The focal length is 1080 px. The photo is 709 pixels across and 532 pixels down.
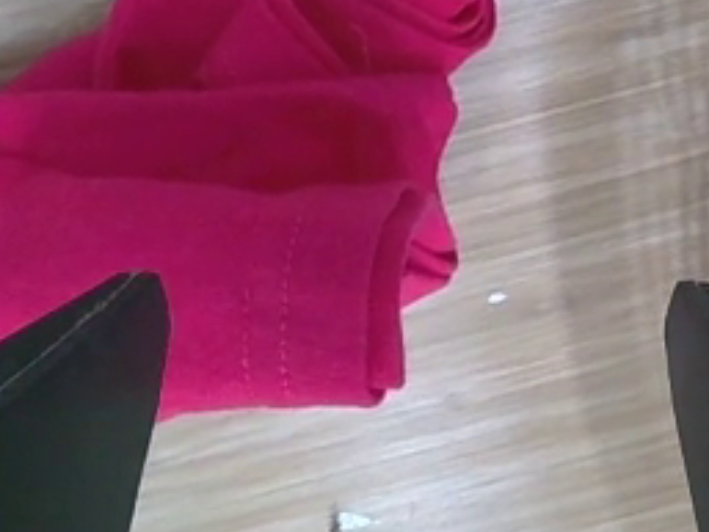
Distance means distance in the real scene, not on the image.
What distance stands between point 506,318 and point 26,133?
0.126 metres

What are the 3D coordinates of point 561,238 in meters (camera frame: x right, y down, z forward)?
(0.051, -0.007, 0.265)

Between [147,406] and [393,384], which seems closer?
[147,406]

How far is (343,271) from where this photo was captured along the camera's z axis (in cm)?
17.3

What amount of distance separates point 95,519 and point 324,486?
6.99 inches

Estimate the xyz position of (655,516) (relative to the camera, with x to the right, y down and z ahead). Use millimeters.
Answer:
(89, 74, 320)

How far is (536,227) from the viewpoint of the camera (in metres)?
0.263

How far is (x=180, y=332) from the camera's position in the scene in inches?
7.15

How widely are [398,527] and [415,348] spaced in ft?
0.202

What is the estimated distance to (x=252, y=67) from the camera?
0.214 metres

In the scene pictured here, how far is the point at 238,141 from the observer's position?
21.1cm

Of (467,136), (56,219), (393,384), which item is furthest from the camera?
(467,136)

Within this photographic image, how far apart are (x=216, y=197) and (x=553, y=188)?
99mm

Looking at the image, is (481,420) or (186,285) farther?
(481,420)

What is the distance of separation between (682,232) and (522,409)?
0.212ft

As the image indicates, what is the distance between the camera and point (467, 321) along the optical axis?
0.276m

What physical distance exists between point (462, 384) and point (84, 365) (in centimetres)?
17.7

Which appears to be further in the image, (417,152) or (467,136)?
(467,136)

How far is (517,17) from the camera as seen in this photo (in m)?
0.234

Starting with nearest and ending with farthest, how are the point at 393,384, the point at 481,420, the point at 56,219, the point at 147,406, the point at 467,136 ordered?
the point at 147,406
the point at 393,384
the point at 56,219
the point at 467,136
the point at 481,420

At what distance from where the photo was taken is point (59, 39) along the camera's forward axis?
22.8cm

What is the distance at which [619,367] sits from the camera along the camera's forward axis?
289mm

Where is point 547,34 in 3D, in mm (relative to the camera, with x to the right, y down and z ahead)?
(43, -52, 237)
